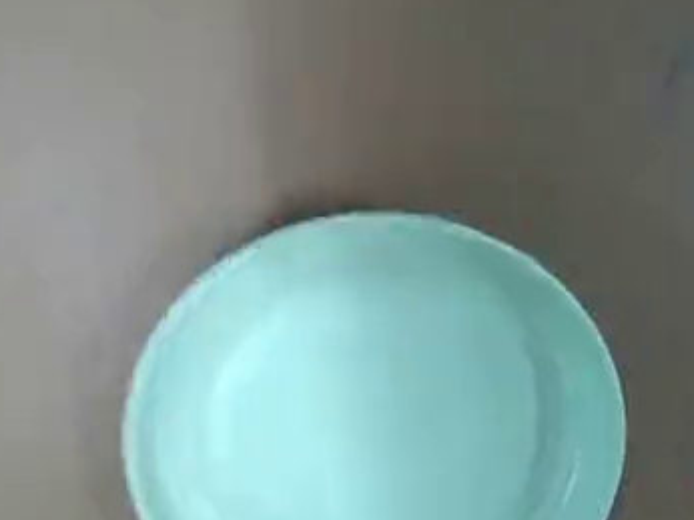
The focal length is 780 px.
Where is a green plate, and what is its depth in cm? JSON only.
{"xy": [376, 430], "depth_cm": 32.1}
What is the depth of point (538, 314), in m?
0.29
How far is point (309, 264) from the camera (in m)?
0.29
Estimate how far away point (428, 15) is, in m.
0.28
